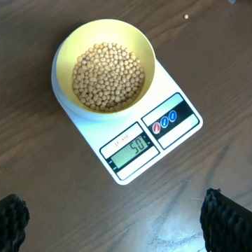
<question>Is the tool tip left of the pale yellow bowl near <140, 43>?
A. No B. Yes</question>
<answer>B</answer>
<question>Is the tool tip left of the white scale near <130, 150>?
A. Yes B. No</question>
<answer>A</answer>
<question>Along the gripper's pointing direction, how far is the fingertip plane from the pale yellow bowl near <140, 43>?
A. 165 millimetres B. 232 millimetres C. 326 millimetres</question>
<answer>B</answer>
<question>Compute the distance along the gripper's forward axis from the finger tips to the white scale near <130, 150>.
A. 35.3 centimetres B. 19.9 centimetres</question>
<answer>B</answer>
